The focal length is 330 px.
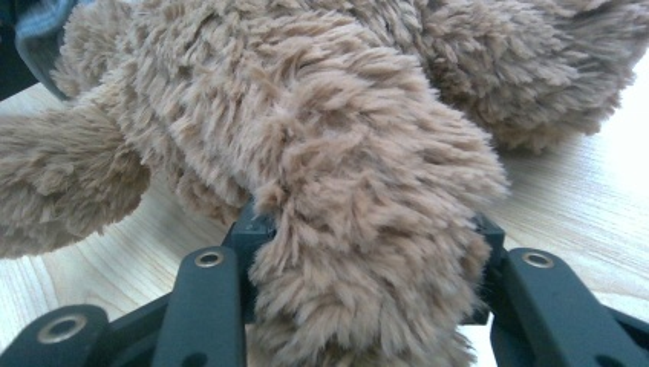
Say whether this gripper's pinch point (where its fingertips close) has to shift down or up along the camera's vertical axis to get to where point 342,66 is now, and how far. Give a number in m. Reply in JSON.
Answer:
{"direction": "up", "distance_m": 0.036}

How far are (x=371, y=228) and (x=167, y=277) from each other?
13.2cm

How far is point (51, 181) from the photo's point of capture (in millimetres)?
114

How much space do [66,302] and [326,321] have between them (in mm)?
167

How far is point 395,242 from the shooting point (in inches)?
2.64

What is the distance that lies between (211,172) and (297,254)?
0.124 feet

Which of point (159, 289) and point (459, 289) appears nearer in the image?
point (459, 289)

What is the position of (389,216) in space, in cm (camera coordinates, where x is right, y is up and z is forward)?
(1.3, -0.7, 6.7)

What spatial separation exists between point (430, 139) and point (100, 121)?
0.12 m

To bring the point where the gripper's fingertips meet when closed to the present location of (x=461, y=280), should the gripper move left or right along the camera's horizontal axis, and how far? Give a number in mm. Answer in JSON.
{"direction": "right", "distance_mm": 20}

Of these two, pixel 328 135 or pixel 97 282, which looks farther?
pixel 97 282

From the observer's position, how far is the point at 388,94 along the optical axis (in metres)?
0.08

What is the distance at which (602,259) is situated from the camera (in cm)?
11.8

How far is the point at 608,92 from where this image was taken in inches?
4.79

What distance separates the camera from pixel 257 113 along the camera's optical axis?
0.271ft

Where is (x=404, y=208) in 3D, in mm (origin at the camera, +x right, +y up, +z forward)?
(17, -5, 68)

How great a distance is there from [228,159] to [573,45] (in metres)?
0.13

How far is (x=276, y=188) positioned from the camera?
76 mm

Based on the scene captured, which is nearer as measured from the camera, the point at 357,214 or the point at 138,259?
the point at 357,214

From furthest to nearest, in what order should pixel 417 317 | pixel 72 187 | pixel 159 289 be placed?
pixel 159 289
pixel 72 187
pixel 417 317

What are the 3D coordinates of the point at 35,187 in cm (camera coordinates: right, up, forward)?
(-9.7, -0.1, 11.2)

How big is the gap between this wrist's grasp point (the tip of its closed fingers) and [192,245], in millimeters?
101

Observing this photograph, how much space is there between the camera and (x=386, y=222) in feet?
0.22

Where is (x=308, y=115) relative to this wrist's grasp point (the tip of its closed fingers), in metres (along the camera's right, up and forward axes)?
(-0.012, 0.023, -0.033)

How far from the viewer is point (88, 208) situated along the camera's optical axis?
0.13 m

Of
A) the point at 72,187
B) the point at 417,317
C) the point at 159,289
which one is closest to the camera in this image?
the point at 417,317
